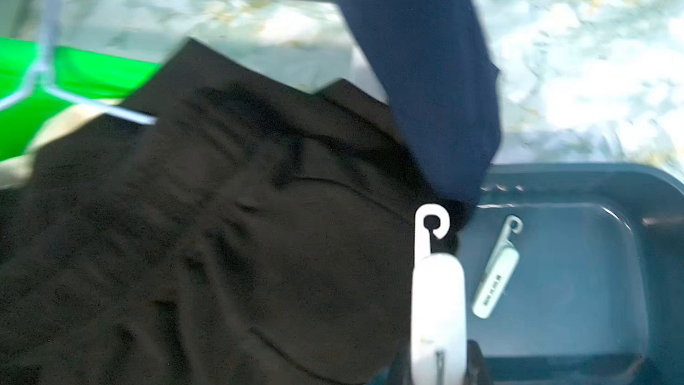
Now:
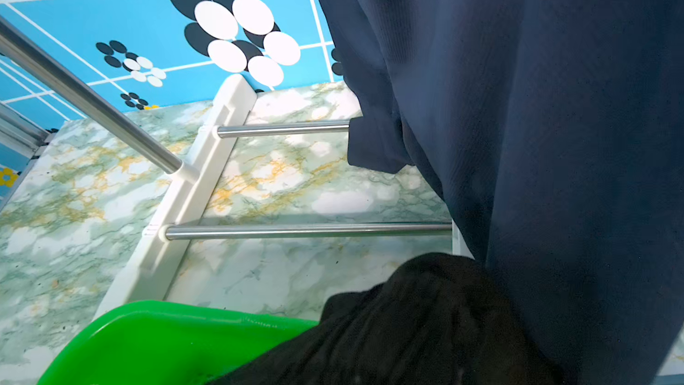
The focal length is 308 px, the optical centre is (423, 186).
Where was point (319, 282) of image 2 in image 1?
hidden
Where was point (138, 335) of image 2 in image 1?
out of view
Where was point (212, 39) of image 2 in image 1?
out of view
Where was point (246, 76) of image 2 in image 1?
out of view
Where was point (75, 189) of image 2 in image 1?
out of view
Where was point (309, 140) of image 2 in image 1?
out of view
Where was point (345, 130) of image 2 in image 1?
out of view
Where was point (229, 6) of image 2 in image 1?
out of view
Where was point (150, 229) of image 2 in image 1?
out of view
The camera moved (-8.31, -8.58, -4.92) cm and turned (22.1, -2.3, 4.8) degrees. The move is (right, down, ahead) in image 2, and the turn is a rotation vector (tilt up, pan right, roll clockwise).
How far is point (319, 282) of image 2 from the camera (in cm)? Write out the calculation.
Same point in image 1: hidden, so can't triangulate
Depth by eye ≈ 37.9 cm
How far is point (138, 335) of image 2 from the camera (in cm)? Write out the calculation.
Same point in image 1: out of view, so can't triangulate
Depth by eye ≈ 29.4 cm
